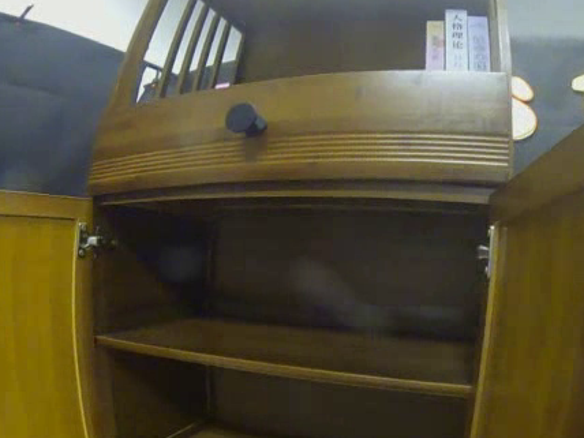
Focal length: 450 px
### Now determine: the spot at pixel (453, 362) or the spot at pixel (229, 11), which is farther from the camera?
the spot at pixel (229, 11)

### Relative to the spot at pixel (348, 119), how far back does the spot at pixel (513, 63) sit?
around 633 mm

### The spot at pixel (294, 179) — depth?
around 481 mm

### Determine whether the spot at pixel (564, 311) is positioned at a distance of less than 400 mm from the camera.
yep

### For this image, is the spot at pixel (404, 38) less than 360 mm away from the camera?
nope

